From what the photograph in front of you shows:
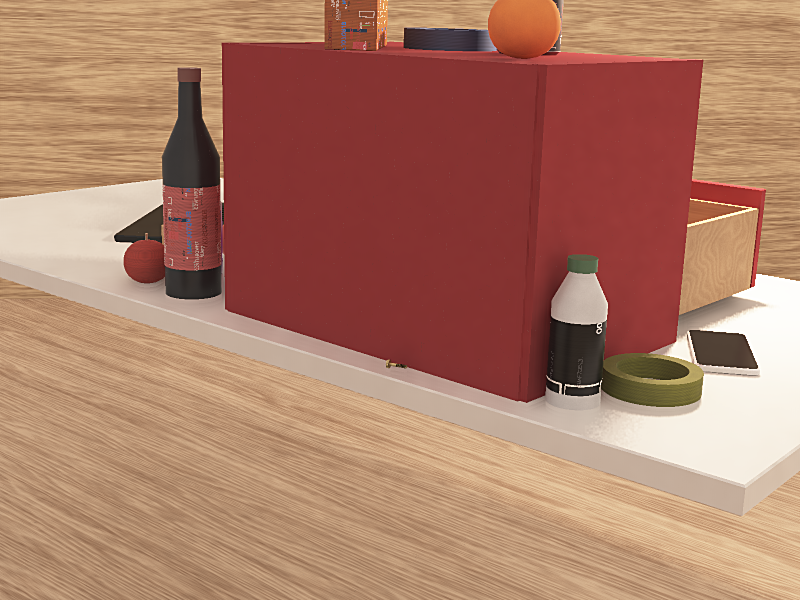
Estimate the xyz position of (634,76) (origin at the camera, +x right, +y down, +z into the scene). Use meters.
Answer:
(0.246, -0.234, 1.157)

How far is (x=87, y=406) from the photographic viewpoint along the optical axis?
2863 millimetres

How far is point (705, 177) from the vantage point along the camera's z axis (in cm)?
416.9

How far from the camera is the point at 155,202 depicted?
2.169 meters

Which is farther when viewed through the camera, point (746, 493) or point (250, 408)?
point (250, 408)

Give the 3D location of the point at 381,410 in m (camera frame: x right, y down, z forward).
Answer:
(-0.049, 0.290, 2.895)

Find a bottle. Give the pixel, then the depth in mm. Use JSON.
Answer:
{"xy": [577, 338], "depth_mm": 1089}

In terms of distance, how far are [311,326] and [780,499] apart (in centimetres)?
151.3

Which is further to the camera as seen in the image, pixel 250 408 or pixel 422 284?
pixel 250 408

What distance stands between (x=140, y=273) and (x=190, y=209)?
0.142 m

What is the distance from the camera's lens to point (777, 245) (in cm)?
429.3

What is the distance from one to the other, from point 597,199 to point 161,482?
155.5cm

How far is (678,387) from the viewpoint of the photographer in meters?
1.121

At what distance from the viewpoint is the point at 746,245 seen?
1.512 metres

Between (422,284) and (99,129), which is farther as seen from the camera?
(99,129)

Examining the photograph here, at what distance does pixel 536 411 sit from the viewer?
3.614ft

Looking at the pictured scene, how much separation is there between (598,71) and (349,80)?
0.275m

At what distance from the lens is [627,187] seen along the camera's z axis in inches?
46.86
